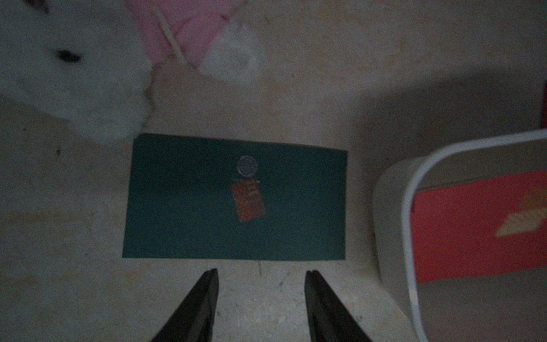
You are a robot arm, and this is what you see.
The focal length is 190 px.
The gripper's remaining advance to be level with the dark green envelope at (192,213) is nine centimetres.
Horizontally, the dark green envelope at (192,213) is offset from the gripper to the left.
